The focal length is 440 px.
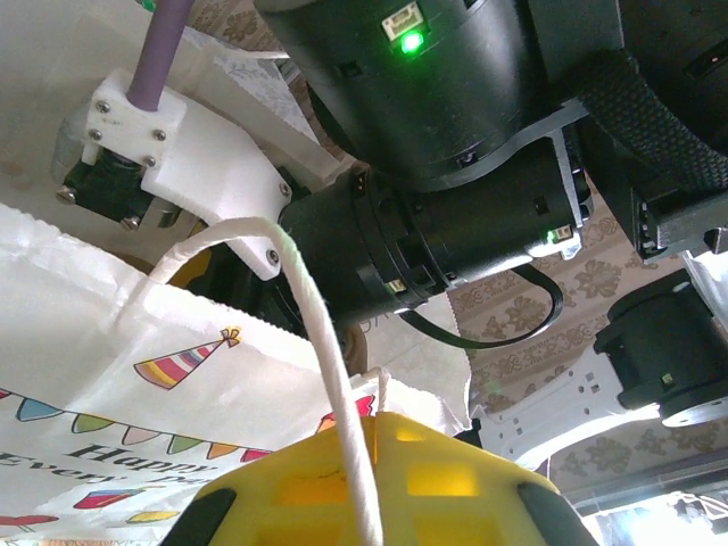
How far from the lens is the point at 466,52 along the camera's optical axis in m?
0.091

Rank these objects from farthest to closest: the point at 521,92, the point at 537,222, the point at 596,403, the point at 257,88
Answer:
1. the point at 257,88
2. the point at 596,403
3. the point at 537,222
4. the point at 521,92

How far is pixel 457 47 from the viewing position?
91 mm

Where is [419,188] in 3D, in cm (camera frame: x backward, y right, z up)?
(-12.6, 1.4, 2.4)

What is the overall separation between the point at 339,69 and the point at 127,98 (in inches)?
2.94

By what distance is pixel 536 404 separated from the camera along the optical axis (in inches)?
17.43

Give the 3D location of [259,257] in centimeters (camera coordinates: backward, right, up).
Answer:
(-15.4, -3.8, 0.6)

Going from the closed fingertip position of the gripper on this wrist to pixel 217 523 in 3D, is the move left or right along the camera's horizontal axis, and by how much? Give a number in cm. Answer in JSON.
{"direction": "left", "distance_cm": 2.1}

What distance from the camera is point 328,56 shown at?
0.297 ft

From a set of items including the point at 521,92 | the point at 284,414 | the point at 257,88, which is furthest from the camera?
the point at 257,88

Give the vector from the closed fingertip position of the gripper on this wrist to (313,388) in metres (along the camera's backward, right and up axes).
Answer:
(-0.056, -0.020, -0.004)

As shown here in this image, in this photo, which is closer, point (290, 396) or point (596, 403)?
point (290, 396)

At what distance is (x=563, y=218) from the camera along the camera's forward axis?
134 millimetres

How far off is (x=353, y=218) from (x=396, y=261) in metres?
0.021

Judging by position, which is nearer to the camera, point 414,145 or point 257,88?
point 414,145

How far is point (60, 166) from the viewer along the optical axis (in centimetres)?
13.5

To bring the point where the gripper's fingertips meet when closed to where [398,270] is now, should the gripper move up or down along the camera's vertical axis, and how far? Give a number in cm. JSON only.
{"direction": "up", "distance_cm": 3.6}

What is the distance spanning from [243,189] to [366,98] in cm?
8.0

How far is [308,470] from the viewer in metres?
0.072

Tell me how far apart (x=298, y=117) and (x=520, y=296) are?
20.91 inches

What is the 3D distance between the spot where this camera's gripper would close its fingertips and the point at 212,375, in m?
0.061

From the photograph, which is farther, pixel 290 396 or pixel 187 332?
pixel 290 396

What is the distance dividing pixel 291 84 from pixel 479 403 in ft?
2.491

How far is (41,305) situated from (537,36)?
0.421 ft

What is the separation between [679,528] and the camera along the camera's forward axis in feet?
2.836

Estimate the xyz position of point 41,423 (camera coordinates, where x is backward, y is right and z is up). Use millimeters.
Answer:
(-128, -95, -44)

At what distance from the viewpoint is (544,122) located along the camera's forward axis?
11.1 cm
